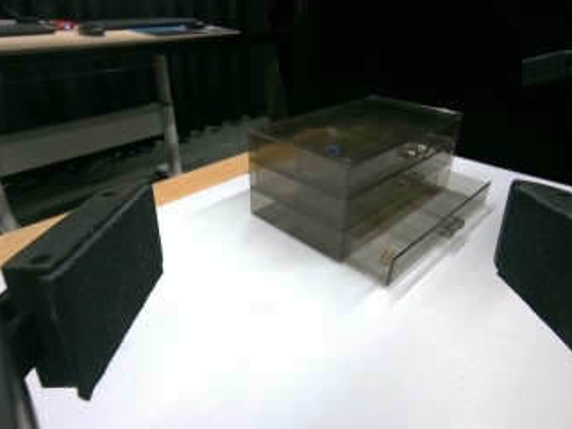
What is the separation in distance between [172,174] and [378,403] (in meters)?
1.916

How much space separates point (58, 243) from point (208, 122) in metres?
2.713

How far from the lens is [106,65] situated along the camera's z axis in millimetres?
2049

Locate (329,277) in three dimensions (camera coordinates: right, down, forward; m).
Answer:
(0.042, 0.060, 0.364)

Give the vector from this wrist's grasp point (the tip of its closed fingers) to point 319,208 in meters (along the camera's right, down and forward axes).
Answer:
(0.018, -0.008, 0.263)

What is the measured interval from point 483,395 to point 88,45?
1.199m

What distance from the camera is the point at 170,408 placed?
0.831 ft

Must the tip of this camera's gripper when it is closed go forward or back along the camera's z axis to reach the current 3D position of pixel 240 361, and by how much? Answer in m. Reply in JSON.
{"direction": "forward", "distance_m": 0.173}

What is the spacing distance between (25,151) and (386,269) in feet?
5.544

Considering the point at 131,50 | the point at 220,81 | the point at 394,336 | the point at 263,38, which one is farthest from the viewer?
the point at 220,81

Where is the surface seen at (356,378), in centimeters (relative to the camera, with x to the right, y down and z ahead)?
(5.0, 11.5, 27.0)

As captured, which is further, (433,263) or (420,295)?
(433,263)

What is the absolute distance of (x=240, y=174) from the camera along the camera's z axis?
1.937 feet

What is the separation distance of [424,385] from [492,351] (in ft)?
0.223

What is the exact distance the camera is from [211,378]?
0.894ft

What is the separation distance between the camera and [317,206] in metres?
0.375

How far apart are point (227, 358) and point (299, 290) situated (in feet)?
0.299

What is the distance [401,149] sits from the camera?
0.388m

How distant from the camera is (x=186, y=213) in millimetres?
461

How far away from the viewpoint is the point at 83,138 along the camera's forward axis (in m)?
1.704

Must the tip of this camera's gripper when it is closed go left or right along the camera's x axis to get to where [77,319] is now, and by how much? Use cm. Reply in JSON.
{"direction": "left", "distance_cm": 5.0}

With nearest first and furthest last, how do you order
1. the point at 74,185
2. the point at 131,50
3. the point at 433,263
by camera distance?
the point at 433,263, the point at 131,50, the point at 74,185

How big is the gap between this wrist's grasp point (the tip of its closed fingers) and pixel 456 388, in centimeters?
21.8

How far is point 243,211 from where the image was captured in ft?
1.532

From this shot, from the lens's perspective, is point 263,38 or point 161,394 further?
point 263,38

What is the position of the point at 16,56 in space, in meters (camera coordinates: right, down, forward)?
(-0.637, -0.376, 0.939)

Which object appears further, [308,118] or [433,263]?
[308,118]
